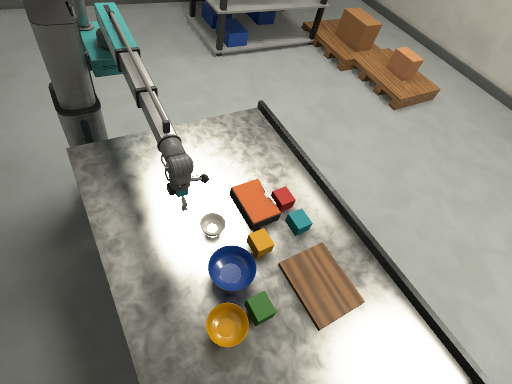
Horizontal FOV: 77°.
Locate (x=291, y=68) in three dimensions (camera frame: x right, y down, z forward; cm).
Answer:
(43.9, -152.7, 395.0)

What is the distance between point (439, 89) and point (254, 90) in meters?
2.357

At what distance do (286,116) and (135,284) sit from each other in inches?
100.68

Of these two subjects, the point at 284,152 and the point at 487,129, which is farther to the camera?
the point at 487,129

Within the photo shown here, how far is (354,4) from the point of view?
18.437 feet

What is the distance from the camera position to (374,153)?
3254 millimetres

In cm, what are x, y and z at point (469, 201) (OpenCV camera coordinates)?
(205.8, 9.2, 308.0)

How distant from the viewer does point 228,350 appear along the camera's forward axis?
112.4 centimetres

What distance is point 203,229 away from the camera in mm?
1380

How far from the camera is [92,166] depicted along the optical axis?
1.491 meters

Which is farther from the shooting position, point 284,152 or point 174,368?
point 284,152

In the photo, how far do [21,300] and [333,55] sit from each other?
418.8cm

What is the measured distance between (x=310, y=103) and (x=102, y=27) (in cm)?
253.6

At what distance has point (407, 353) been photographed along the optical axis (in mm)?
1233

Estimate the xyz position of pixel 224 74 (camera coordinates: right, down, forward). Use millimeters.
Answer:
(-356, -1328, 3611)

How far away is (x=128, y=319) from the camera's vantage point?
3.693 feet

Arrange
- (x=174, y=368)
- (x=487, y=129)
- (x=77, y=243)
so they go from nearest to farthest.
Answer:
1. (x=174, y=368)
2. (x=77, y=243)
3. (x=487, y=129)

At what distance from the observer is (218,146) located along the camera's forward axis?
1.719 metres

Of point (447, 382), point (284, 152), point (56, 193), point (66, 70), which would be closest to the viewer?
point (447, 382)

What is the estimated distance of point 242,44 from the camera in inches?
153.50

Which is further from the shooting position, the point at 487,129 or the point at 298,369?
the point at 487,129

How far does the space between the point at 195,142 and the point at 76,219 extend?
1.159m

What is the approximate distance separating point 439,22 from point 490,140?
2.208 meters
